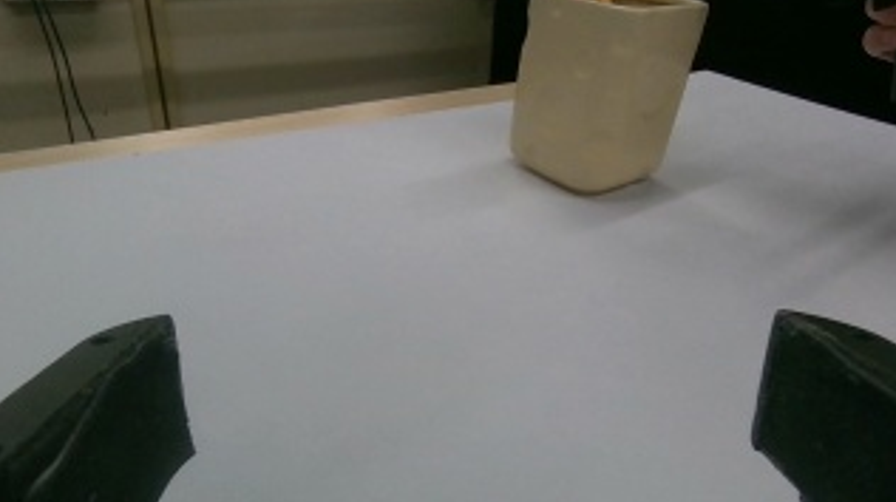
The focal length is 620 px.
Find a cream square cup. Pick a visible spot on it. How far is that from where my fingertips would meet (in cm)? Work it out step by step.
Where the fingertips would meet: pixel (465, 333), depth: about 11.2 cm
Cream square cup: pixel (611, 49), depth: about 32.7 cm
Forward = object depth - fingertip depth = 32.7 - 11.2 = 21.5 cm
Right of the fingertips: about 9.9 cm
Down from the fingertips: about -13.9 cm
Total distance = sqrt(forward^2 + right^2 + down^2) = sqrt(21.5^2 + 9.9^2 + (-13.9)^2) = 27.4 cm
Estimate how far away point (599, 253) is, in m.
0.32
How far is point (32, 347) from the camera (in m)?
0.24
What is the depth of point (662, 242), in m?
0.34
